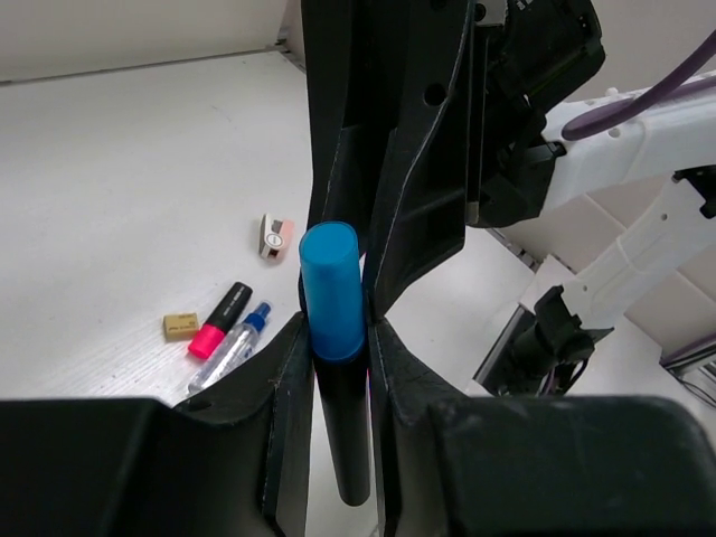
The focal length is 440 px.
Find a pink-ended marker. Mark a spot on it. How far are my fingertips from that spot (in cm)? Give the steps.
Where the fingertips would meet: pixel (343, 322), depth ≈ 14.9 cm
Pink-ended marker: pixel (220, 319), depth ≈ 46.8 cm
Ahead = object depth - fingertip depth = 46.8 - 14.9 = 31.9 cm
Right of the fingertips ≈ -14.4 cm
Down from the fingertips ≈ 3.1 cm
Total distance = √(ahead² + right² + down²) = √(31.9² + (-14.4)² + 3.1²) = 35.1 cm
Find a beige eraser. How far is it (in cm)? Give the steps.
Position in the image: (180, 327)
Edges: (164, 328), (198, 325)
Apparent size = √((198 - 164)² + (328 - 325)²) = 34 px
Physical size ≈ 3.4 cm
Distance from the camera = focal length × physical size / apparent size = 440 × 3.4 / 34 = 44.0 cm
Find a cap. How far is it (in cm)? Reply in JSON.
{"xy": [331, 289], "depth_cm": 10.8}
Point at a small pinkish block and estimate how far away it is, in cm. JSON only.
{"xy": [274, 236], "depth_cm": 56.0}
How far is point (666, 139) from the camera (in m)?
0.29
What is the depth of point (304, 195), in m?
0.67
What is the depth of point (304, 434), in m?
0.10
